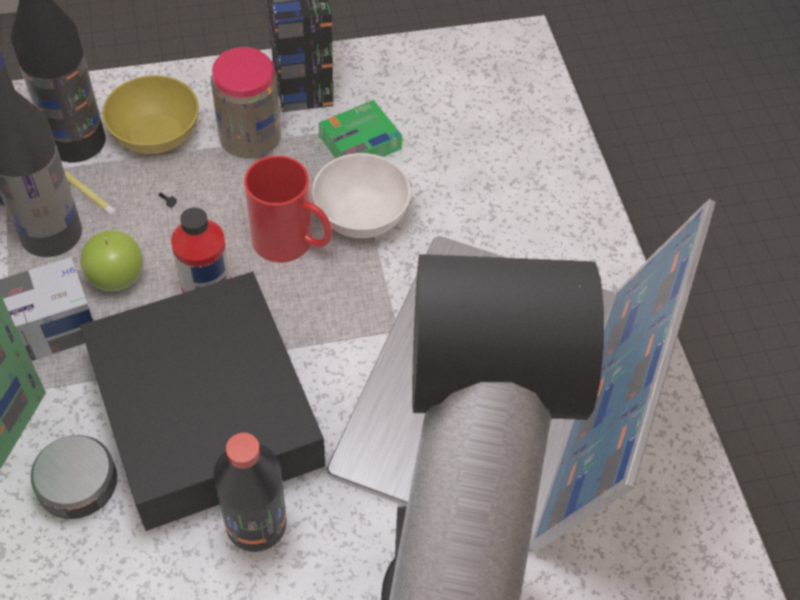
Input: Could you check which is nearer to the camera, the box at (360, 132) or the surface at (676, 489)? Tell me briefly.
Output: The surface at (676, 489).
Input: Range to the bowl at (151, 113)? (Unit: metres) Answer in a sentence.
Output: Its depth is about 1.5 meters.
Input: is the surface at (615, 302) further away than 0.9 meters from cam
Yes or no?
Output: yes
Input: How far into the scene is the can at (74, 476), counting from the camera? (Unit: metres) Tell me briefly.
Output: About 1.2 meters.
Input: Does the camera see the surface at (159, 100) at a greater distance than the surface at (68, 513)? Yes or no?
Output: yes
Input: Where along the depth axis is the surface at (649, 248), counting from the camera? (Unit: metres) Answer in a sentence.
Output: I'd say 2.2 meters.
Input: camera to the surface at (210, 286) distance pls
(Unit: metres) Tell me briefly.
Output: Roughly 1.3 meters from the viewpoint.
